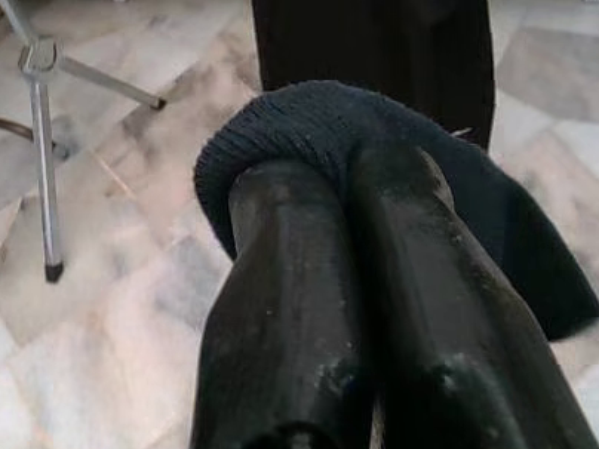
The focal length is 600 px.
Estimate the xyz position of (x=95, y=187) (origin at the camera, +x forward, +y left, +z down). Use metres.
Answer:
(1.095, 0.387, -0.070)

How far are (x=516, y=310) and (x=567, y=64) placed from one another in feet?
3.814

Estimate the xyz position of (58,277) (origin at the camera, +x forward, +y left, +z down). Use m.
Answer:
(0.975, 0.407, 0.091)

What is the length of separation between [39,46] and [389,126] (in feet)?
2.980

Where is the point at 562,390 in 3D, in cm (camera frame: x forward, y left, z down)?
(7.3, -3.0, 1.9)

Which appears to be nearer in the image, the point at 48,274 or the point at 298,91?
the point at 298,91

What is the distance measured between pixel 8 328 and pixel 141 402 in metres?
0.278

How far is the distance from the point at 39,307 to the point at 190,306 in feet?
0.850

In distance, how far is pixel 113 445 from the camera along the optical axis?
2.610 feet

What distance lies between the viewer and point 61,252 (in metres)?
1.006

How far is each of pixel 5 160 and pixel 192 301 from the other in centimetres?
57.1

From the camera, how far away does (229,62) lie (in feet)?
4.193

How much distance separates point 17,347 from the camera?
90.4 centimetres

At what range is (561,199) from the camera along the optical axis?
934mm

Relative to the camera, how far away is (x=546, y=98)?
3.461 ft

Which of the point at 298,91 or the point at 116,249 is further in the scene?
the point at 116,249

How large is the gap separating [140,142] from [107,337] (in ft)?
1.398

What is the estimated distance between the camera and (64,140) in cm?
119.5

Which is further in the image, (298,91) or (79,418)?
(79,418)

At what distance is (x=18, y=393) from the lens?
2.809ft

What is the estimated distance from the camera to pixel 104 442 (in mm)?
800
